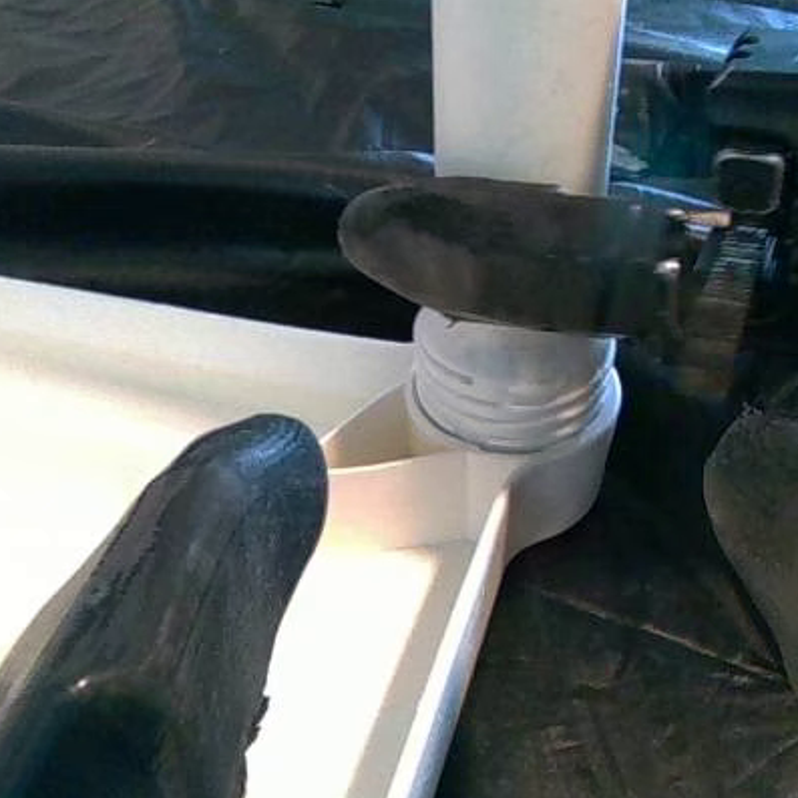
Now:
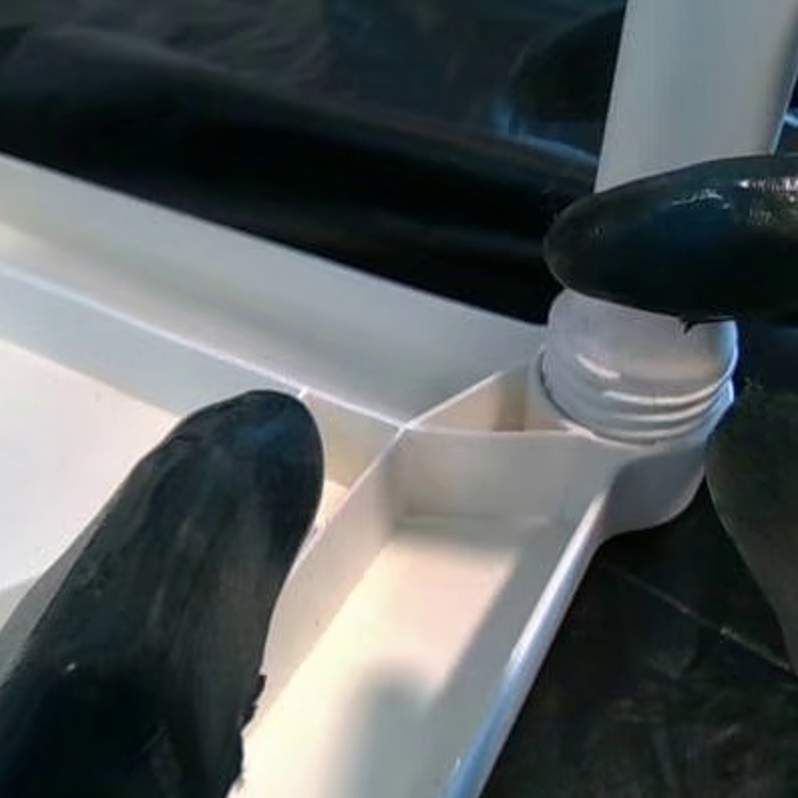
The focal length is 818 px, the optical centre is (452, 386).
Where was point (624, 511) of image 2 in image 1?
[525, 523]
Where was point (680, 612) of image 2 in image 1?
[602, 617]
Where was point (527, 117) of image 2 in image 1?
[401, 128]
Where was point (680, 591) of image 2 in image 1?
[600, 596]
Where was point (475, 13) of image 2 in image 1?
[333, 26]
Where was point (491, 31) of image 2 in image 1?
[351, 42]
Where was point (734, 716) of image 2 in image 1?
[668, 717]
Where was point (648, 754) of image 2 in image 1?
[585, 774]
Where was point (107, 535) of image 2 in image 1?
on the gripper
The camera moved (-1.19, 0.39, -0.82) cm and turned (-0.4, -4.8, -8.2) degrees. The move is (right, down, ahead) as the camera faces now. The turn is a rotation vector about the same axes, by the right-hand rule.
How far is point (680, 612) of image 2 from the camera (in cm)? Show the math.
Same point in image 1: (602, 617)
Lens distortion: small
With the camera's turn undone = (602, 617) rotated by (0.4, 4.8, 8.2) degrees = (639, 639)
Shift in x = 639 - 680 = -41 px
Pixels from centre = 639 - 452 = 187 px
Depth = (focal length * move right - pixels from centre * move ahead) / shift = (818 * (-1.19) - 187 * (-0.82)) / (-41) = (-973.42 - (-153.34)) / (-41) = -820.08 / (-41) = 20.0 cm
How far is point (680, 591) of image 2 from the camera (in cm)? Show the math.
Same point in image 1: (600, 596)
Lens distortion: small
With the camera's turn undone = (600, 596) rotated by (0.4, 4.8, 8.2) degrees = (640, 618)
Shift in x = 640 - 680 = -40 px
Pixels from centre = 640 - 452 = 188 px
Depth = (focal length * move right - pixels from centre * move ahead) / shift = (818 * (-1.19) - 188 * (-0.82)) / (-40) = (-973.42 - (-154.16)) / (-40) = -819.26 / (-40) = 20.5 cm
